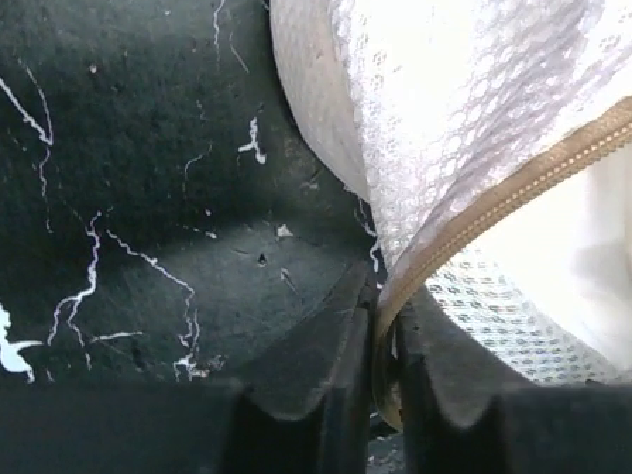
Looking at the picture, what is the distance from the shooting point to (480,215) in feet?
0.299

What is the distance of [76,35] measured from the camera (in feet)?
0.622

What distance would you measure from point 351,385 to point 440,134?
49 mm

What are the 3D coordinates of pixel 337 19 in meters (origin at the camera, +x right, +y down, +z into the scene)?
(0.005, -0.046, 0.128)

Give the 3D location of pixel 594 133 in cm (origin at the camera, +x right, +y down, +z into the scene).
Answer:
(3.9, -1.5, 8.1)

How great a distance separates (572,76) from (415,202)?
0.122 ft

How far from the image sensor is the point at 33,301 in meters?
0.213

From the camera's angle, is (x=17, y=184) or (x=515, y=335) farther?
(x=17, y=184)

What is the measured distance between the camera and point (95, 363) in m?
0.226

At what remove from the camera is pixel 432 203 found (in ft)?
0.348

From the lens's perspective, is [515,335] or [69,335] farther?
[69,335]

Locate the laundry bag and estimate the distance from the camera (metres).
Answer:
(541,4), 0.095 metres

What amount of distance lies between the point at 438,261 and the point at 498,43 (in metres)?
0.039

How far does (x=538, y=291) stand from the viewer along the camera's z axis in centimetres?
16.5

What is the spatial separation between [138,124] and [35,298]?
0.067 meters

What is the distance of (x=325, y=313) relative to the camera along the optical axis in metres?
0.112

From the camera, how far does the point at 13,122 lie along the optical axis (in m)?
0.193

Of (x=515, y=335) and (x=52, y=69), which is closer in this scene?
(x=515, y=335)
